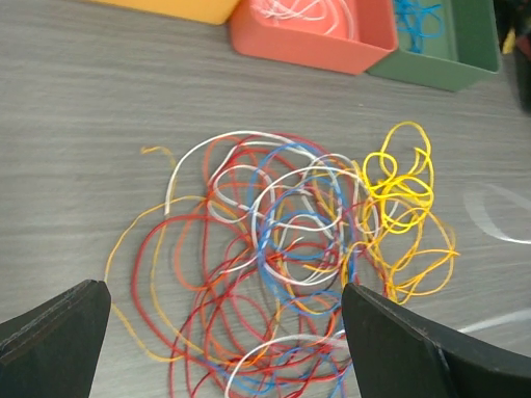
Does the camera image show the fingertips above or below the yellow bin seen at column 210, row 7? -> below
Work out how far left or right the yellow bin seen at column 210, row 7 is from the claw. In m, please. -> 0.017 m to the left
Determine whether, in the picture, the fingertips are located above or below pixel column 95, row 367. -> above
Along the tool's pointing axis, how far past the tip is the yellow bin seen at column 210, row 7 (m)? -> 0.357 m
